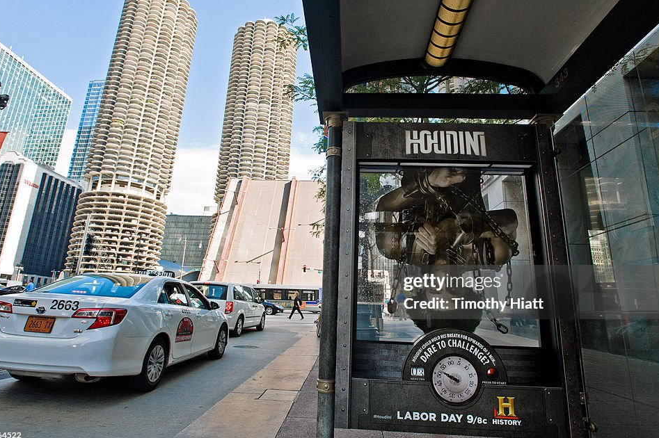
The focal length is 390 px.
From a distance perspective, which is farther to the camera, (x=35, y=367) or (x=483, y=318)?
(x=35, y=367)

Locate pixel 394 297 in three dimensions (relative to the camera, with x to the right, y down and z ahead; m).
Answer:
(0.41, 0.49, 2.42)

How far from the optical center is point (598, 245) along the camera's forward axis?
3046mm

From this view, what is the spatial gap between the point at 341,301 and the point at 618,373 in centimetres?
214

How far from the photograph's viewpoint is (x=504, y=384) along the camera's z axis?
2.24 metres

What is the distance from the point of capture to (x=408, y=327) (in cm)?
241

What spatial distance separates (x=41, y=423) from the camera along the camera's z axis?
11.1 ft

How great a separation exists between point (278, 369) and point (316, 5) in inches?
229

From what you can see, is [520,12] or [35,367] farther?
[35,367]

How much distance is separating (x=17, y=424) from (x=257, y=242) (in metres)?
57.4

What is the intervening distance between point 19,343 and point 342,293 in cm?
358

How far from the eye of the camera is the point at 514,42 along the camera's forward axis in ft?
8.51

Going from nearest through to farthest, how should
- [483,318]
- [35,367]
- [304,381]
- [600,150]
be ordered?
[483,318]
[600,150]
[35,367]
[304,381]

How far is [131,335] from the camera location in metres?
4.22

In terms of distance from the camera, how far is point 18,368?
3810 mm

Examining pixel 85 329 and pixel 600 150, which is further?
pixel 85 329

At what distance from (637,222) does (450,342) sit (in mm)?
1814

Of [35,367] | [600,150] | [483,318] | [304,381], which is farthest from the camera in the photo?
[304,381]

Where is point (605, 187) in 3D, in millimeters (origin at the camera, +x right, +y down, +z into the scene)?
(2195, -252, 3115)

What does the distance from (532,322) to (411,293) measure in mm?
746

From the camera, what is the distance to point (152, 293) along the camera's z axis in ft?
16.5

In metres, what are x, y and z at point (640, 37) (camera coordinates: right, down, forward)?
(1.70, -1.00, 2.14)

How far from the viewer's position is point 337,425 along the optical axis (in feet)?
7.34
